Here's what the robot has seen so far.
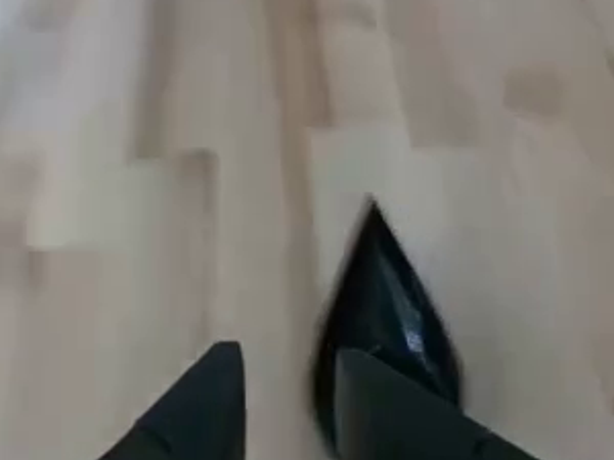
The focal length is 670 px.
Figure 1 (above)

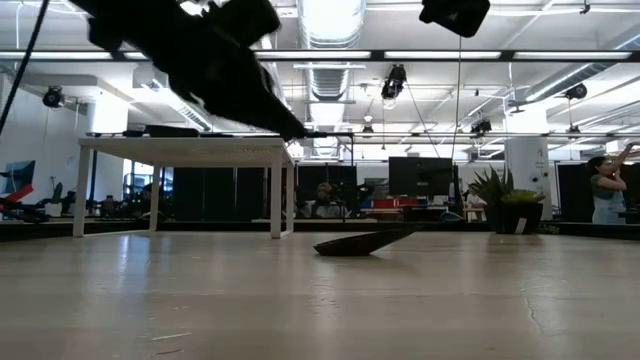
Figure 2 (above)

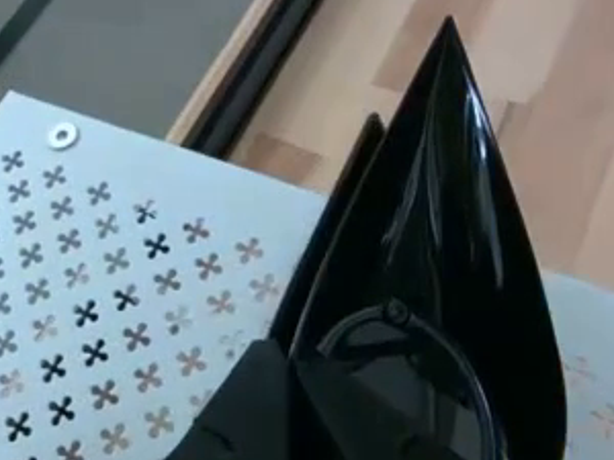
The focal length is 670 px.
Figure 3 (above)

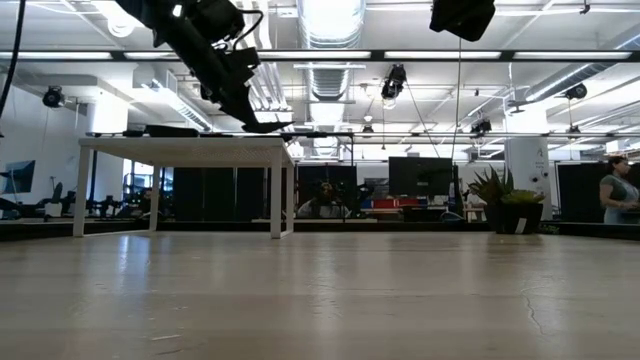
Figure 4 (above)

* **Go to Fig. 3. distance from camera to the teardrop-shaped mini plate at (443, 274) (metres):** 0.130
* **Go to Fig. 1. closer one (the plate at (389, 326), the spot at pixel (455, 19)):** plate at (389, 326)
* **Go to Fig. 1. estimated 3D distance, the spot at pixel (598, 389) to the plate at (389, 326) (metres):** 0.068
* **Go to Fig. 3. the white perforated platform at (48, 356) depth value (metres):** 0.160
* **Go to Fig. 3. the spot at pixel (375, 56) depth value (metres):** 0.396
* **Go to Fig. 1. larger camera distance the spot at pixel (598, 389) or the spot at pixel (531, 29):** spot at pixel (531, 29)
